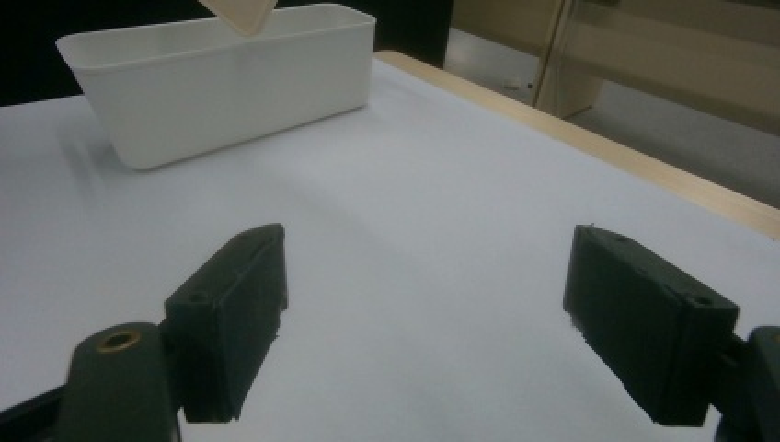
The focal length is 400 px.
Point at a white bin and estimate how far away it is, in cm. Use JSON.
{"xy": [194, 87], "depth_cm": 33.5}
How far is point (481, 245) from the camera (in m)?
0.29
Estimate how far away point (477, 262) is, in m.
0.28
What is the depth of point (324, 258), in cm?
27.9
